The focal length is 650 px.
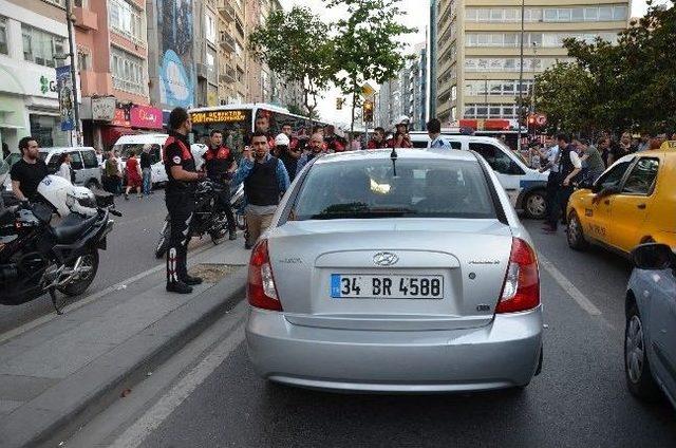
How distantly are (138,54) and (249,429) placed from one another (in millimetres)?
40763

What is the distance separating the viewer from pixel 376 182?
13.6 feet

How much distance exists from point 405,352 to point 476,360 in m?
0.37

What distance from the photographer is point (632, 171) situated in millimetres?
8141

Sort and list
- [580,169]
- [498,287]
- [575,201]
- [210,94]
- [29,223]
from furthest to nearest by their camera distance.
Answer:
[210,94] > [580,169] > [575,201] > [29,223] > [498,287]

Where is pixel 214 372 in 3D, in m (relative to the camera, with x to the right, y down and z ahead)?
(-0.89, 1.07, 4.65)

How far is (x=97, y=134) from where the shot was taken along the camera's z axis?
3509cm

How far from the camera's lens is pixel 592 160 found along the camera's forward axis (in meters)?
13.4

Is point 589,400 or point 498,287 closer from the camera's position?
point 498,287

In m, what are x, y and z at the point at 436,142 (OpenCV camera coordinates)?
(1.64, -1.36, 10.74)

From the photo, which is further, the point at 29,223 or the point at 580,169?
the point at 580,169

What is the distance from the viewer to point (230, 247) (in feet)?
33.4

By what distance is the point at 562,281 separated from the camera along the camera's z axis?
773cm

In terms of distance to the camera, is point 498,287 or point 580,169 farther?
point 580,169

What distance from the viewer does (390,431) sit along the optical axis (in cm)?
360

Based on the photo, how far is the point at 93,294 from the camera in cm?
700

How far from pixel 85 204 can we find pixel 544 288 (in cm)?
510

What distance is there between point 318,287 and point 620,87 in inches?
765

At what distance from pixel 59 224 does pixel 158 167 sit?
2067cm

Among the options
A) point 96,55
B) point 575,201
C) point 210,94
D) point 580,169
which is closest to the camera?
point 575,201

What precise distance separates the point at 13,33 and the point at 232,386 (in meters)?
27.8

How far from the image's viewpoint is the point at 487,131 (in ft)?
215

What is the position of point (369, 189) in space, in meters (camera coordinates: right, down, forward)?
(0.20, -0.22, 4.10)
